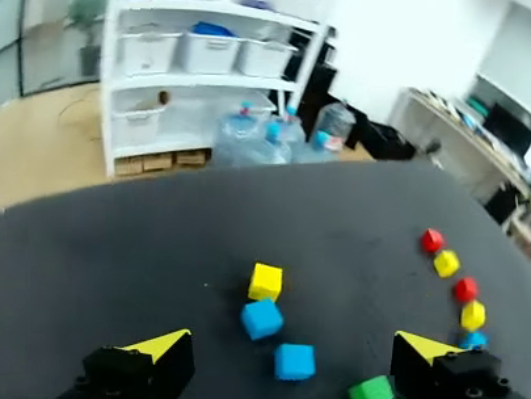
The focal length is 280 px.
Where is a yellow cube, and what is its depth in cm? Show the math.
Pixel: (266, 281)
Edge pixels: (251, 280), (281, 287)
Apparent size = sqrt((281 - 251)**2 + (287 - 280)**2) = 31 px
True size ~ 3.4 cm
Depth = focal length * true size / apparent size = 280 * 3.4 / 31 = 30.7 cm
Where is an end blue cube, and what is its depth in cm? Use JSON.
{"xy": [472, 340], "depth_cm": 31.8}
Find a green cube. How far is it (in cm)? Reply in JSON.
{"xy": [371, 393], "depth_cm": 23.5}
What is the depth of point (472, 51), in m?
2.36
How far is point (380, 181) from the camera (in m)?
0.60
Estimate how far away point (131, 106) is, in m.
1.23
